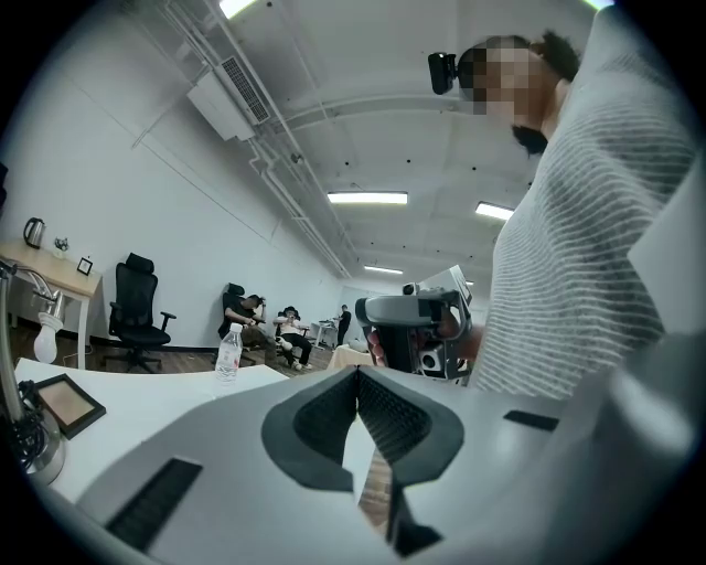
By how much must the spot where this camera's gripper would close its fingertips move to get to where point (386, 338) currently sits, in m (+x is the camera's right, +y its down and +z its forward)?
(0.030, 0.011, 0.078)

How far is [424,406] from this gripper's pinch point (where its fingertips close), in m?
0.057

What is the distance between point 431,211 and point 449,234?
948 millimetres

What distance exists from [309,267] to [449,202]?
3543mm

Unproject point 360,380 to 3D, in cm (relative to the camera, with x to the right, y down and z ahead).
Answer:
(0.4, 6.2, 9.9)

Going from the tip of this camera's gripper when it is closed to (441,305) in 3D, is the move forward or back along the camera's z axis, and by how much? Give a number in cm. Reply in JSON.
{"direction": "forward", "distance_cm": 8.6}

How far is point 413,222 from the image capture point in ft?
12.126

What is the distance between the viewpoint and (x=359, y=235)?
4916 mm

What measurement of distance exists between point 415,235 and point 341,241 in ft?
6.944

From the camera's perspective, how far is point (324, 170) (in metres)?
2.777

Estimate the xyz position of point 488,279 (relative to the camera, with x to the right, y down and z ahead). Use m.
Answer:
(4.311, -0.126, 4.538)

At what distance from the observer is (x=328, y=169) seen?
2740 mm

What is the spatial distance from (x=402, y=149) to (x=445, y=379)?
9.557 ft

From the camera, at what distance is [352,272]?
6016mm

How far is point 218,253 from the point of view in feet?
6.668

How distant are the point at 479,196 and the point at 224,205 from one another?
4.191m

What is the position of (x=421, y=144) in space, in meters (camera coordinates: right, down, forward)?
(0.966, -2.005, 1.876)

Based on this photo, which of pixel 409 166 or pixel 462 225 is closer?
pixel 409 166

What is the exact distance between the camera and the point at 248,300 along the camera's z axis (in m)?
2.378

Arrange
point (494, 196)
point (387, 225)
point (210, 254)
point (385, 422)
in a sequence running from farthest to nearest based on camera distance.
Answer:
point (387, 225)
point (494, 196)
point (210, 254)
point (385, 422)

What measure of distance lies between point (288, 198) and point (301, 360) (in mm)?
2837

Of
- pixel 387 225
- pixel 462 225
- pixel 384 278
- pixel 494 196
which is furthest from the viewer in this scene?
pixel 384 278

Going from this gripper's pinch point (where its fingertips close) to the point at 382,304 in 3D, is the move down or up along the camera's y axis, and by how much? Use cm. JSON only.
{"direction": "up", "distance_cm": 3.4}

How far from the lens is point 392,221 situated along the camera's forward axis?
12.707 feet

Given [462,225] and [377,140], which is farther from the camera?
[462,225]

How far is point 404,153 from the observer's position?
212.2 cm

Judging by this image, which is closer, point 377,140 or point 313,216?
point 377,140
